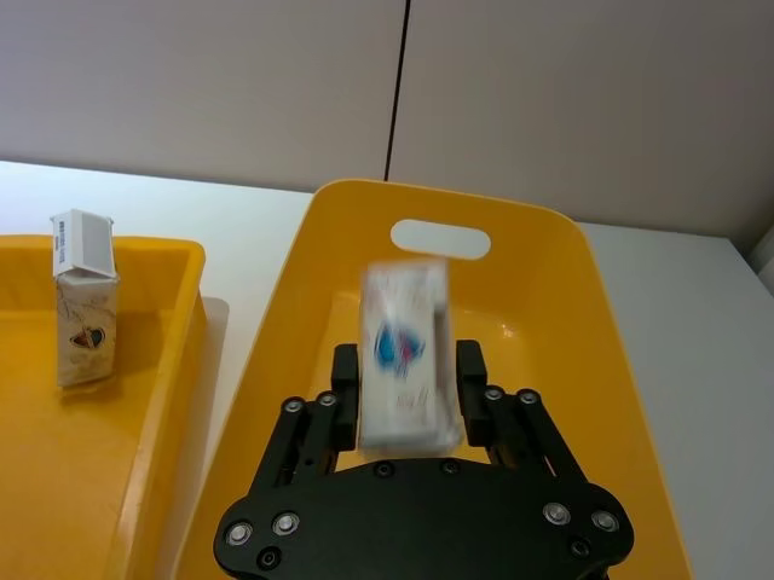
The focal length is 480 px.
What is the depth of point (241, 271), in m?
0.442
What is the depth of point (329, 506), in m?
0.108
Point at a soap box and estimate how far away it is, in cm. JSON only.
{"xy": [85, 265], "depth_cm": 28.0}
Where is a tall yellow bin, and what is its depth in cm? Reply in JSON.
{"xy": [530, 301], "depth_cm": 41.2}
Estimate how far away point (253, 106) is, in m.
0.474
